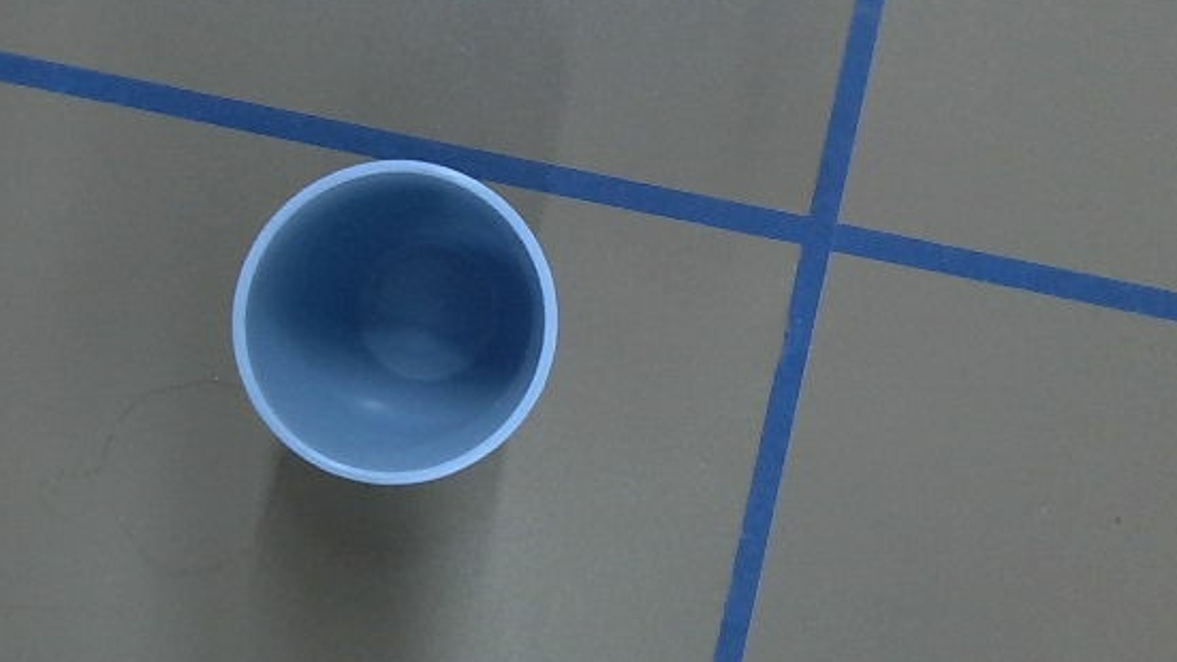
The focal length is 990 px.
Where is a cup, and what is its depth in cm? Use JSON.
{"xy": [396, 291], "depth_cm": 34.3}
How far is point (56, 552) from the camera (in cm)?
34.9
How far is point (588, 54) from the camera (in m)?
0.343
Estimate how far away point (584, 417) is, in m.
0.349
